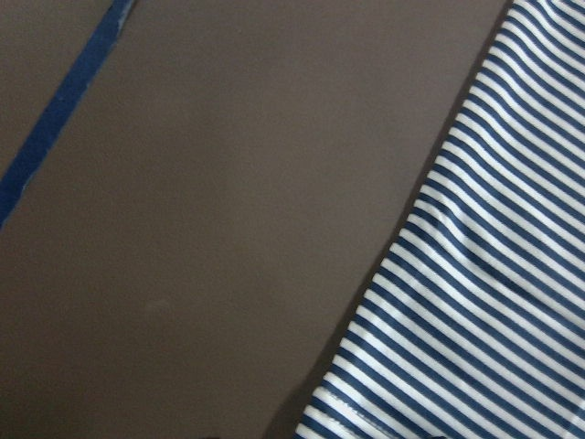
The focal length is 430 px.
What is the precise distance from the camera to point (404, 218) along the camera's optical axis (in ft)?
0.54

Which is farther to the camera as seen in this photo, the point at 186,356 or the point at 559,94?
the point at 559,94

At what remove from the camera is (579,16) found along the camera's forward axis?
185 mm

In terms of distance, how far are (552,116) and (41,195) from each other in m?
0.20

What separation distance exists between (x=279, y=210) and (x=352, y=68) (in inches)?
2.60

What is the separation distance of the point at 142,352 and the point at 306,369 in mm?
60

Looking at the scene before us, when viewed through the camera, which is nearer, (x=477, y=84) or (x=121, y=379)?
(x=121, y=379)

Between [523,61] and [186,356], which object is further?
[523,61]

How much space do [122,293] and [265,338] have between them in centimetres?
5.5

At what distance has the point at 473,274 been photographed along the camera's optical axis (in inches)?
6.40

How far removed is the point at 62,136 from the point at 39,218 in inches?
1.27

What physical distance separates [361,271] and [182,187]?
0.247 ft

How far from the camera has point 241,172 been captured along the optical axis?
16.4 cm

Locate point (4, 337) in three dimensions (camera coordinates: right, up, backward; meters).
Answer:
(-0.103, -0.042, -0.152)

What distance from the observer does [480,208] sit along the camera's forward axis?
167mm

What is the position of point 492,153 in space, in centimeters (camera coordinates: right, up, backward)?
(8.0, 2.8, -17.1)

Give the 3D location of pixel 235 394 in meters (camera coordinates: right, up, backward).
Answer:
(-0.021, -0.062, -0.152)

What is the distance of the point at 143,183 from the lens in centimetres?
16.2

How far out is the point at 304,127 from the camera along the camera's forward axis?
0.17 metres

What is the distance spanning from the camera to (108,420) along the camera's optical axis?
0.487 feet

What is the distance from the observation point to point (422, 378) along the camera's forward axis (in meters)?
0.15
